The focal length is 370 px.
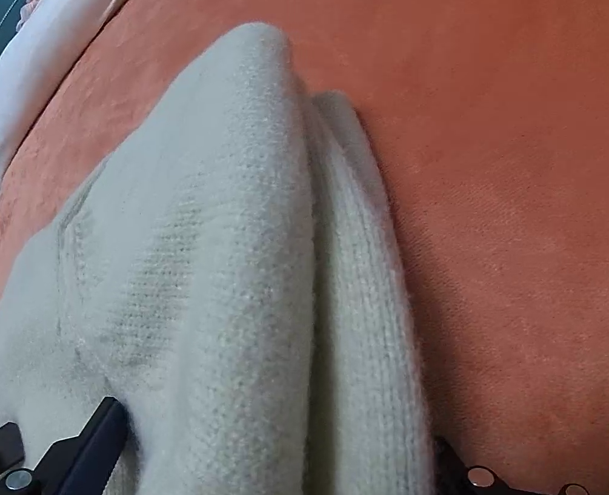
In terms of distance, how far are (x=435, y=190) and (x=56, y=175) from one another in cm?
44.2

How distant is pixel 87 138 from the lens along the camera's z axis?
1.133 ft

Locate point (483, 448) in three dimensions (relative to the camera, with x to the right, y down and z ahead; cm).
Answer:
(4.6, 4.6, 7.5)

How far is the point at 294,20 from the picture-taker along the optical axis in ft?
0.616

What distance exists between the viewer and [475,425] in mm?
78

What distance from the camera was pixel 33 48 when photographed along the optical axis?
62.6cm

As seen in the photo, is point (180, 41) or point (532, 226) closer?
point (532, 226)

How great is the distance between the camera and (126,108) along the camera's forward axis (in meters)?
0.298

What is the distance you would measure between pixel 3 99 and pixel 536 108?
1.100 m

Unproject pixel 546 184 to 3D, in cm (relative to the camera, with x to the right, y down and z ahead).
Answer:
(6.8, -2.0, 8.8)

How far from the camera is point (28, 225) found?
0.409m

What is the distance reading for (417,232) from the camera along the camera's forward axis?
106mm

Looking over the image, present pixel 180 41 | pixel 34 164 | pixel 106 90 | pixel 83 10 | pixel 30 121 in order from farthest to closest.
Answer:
1. pixel 30 121
2. pixel 83 10
3. pixel 34 164
4. pixel 106 90
5. pixel 180 41

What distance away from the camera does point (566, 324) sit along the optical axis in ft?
0.243

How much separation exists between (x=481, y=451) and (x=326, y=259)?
6.1 centimetres

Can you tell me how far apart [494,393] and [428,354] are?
0.021m

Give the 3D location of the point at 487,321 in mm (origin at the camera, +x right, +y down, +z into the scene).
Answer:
(47, 17, 86)

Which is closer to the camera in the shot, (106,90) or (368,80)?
(368,80)

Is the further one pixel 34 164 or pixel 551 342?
pixel 34 164

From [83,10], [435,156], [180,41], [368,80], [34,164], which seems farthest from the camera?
[83,10]

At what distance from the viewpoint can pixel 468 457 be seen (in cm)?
7.6

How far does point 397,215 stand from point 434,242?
1.5 cm

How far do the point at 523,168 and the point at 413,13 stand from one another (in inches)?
3.66
